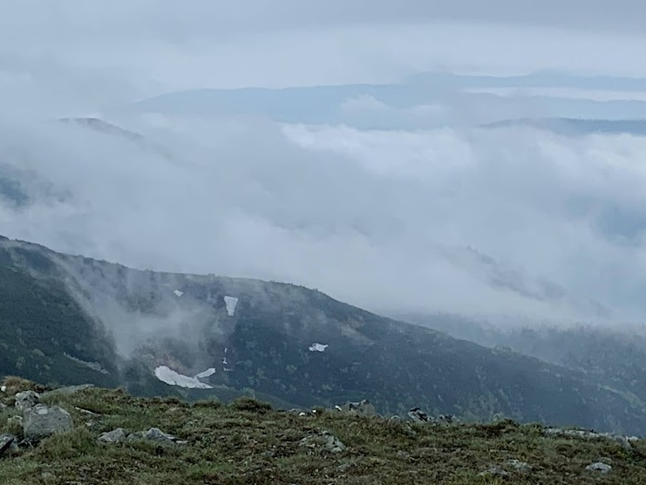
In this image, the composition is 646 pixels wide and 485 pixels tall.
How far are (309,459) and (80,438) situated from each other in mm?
7884

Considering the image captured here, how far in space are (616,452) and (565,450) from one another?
2.08 m

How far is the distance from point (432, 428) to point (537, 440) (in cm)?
415

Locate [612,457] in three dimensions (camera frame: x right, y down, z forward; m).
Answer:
(10.94, 8.23, 37.80)

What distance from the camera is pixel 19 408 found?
3644 centimetres

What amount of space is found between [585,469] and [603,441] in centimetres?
531

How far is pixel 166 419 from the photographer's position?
3895cm

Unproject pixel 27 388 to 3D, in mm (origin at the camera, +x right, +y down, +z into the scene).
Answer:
(-12985, 6452, 42041)

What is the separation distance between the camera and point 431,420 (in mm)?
43606

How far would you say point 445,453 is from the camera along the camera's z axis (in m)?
36.5

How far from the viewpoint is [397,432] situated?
39.3 meters

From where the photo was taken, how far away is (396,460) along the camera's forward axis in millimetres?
34734

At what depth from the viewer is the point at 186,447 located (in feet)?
113

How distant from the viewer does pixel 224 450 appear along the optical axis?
3465 cm

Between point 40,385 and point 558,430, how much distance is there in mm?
23485

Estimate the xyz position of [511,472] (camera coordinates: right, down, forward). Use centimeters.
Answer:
(639, 788, 3366)

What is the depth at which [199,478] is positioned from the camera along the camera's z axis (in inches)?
1197
